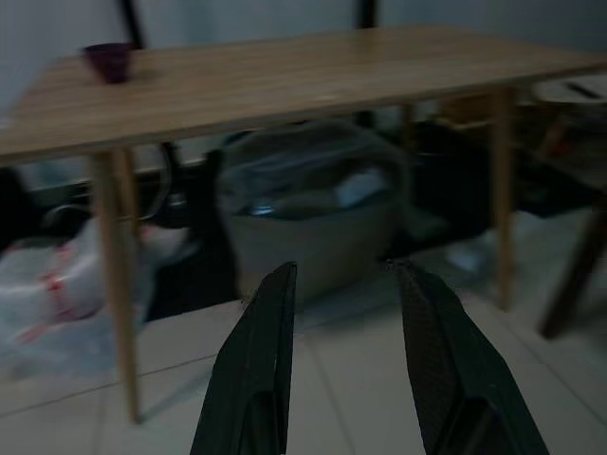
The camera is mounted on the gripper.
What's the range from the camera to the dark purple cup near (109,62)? Its depth is about 75.0 centimetres.
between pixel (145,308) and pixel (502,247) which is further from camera Looks like pixel (145,308).
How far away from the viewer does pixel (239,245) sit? Looks like 107.1 centimetres.
